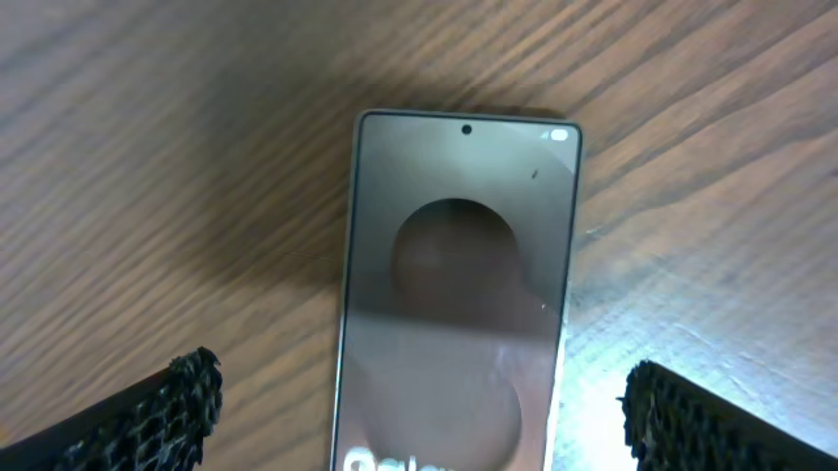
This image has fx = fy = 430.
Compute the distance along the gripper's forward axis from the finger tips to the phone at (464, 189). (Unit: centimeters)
6.8

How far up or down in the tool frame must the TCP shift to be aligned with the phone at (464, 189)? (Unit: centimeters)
2.2 up

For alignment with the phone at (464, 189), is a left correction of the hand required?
No

